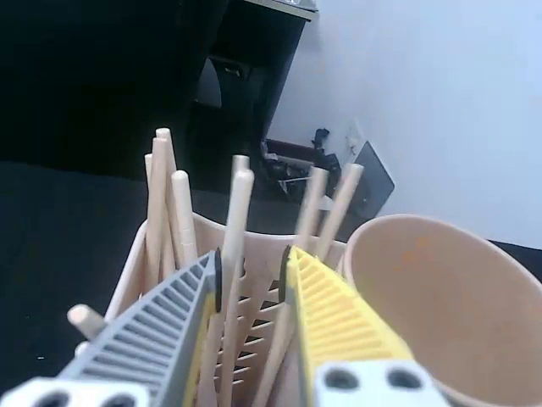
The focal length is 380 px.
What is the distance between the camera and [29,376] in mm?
241

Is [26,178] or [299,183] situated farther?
[299,183]

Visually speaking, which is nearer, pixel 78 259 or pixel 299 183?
pixel 78 259

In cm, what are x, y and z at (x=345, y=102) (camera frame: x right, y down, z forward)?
(29.8, -33.6, 135.2)

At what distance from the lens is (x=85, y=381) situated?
7.1 cm

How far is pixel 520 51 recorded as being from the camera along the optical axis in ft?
2.460

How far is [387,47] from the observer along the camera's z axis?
116.7 cm

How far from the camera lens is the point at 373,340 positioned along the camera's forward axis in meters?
0.087

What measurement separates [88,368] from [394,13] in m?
1.301

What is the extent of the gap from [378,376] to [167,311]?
0.164ft

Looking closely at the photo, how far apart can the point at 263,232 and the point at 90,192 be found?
0.178 m

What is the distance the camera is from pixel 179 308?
9.6 centimetres

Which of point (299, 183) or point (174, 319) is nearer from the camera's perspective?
point (174, 319)

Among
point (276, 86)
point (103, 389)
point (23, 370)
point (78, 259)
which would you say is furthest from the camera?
point (276, 86)

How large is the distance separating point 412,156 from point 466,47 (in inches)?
10.87

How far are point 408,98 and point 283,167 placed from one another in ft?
1.603

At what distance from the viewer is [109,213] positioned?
14.30 inches

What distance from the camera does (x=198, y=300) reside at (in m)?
0.101

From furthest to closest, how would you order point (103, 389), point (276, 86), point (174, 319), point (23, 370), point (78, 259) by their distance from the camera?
point (276, 86) > point (78, 259) > point (23, 370) > point (174, 319) > point (103, 389)

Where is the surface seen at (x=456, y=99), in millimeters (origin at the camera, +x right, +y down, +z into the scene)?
(451, -228, 896)

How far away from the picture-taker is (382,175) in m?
1.119

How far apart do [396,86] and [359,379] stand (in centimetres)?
115.4

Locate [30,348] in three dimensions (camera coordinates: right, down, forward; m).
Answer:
(-0.152, 0.099, 0.254)
